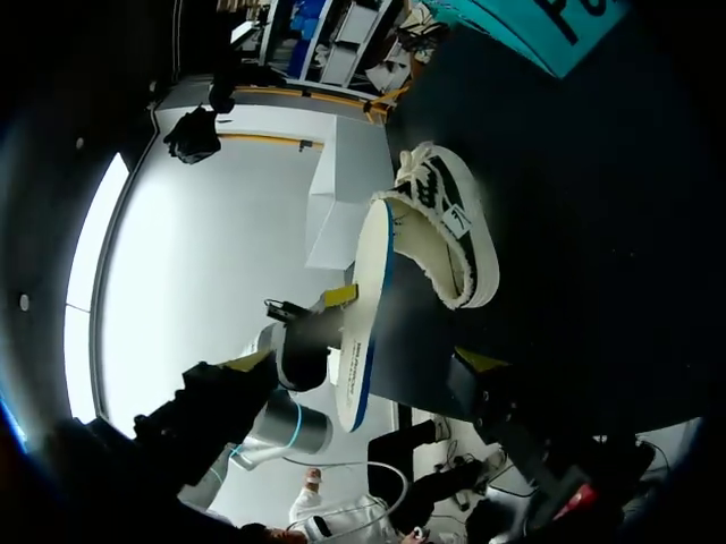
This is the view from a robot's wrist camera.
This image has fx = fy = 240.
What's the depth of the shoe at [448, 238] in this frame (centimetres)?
24 cm
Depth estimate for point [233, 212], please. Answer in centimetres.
154 cm
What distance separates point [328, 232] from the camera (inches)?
21 in
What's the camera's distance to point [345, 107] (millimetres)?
1926 mm
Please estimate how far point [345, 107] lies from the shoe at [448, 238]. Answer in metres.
2.30 m
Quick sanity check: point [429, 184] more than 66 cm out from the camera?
nope
